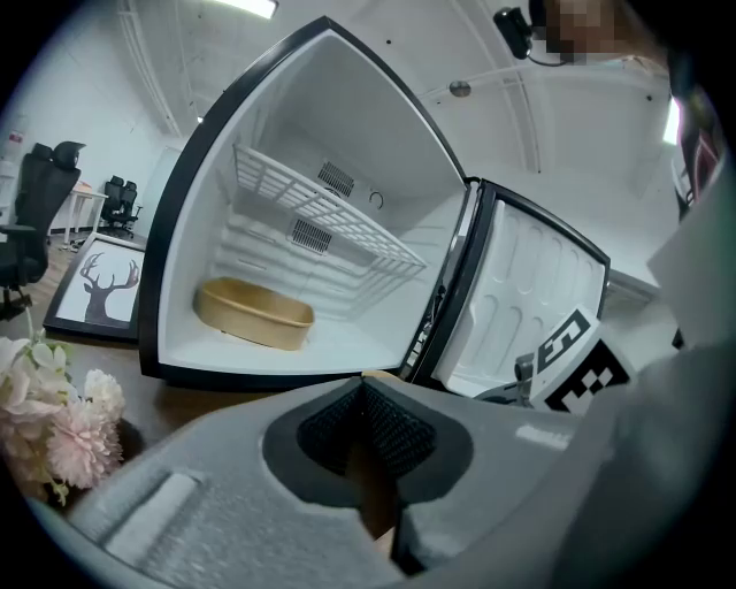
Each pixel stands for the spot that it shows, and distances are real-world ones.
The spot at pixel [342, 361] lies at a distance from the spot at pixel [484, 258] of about 12.3 inches.
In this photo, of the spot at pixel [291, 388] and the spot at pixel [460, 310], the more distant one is the spot at pixel [460, 310].
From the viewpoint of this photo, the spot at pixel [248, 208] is 10.8 inches away.
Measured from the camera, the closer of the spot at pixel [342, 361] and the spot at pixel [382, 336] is the spot at pixel [342, 361].
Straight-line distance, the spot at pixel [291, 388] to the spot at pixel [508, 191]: 20.8 inches.
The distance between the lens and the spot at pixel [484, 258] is 11.2 inches.
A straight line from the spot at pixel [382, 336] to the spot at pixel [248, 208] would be 15.2 inches long.
